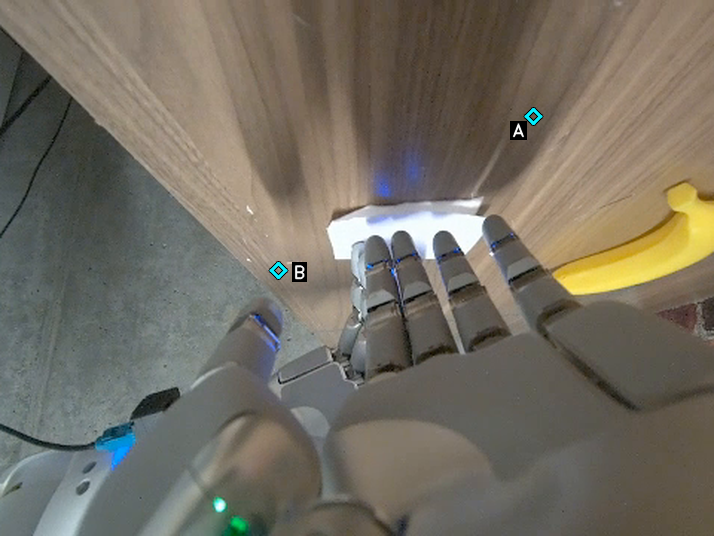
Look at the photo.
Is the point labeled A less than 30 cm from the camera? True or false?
true
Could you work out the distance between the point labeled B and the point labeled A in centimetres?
23.0
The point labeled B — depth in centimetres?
30.9
